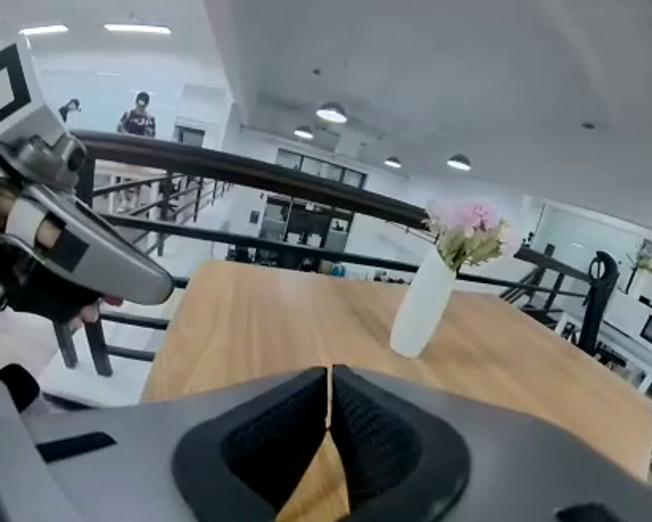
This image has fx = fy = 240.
[request] Camera-to-point <299, 53> range?
a. 10 ft
b. 7 ft
[reply] a. 10 ft
[request] Who is nearer to the camera, point <382, 209> or point <530, 123>?
a. point <530, 123>
b. point <382, 209>
[reply] b. point <382, 209>
[request] Is the distance from the camera to point <528, 137> smaller than the distance from the camera to point <307, 50>?
a. Yes
b. No
[reply] b. No
[request] Find the depth of point <504, 177>.
a. 1 ft
b. 14 ft
c. 3 ft
d. 6 ft
[reply] b. 14 ft
[request] how far point <382, 209> from point <307, 50>
a. 13 ft
b. 7 ft
[reply] a. 13 ft
[request] From where this photo was taken, how far away is point <401, 45>?
a. 44 ft
b. 14 ft
c. 8 ft
d. 25 ft
[reply] c. 8 ft
[request] Can you measure point <530, 123> to point <528, 137>?
a. 4 ft
b. 2 ft
[reply] b. 2 ft
